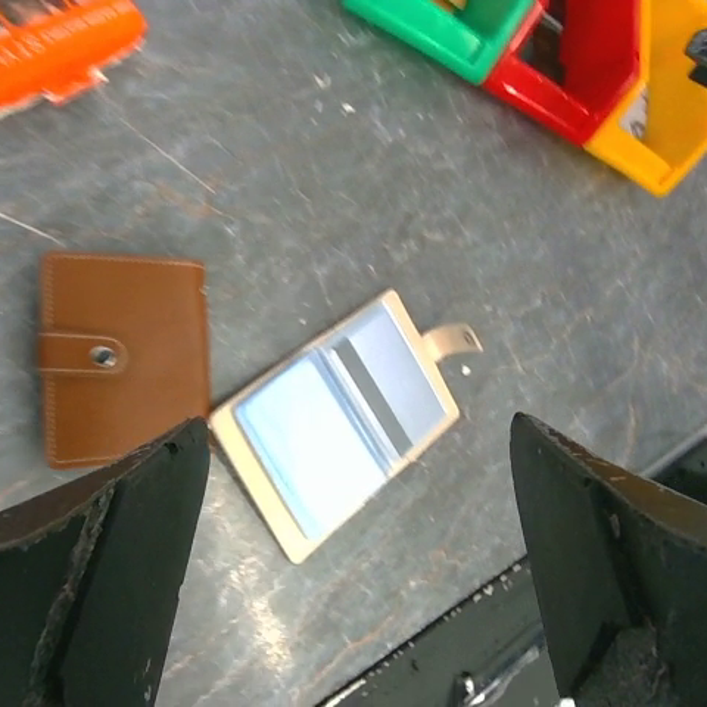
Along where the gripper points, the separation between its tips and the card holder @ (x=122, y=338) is 11.1 cm.
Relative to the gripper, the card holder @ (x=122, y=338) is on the left.
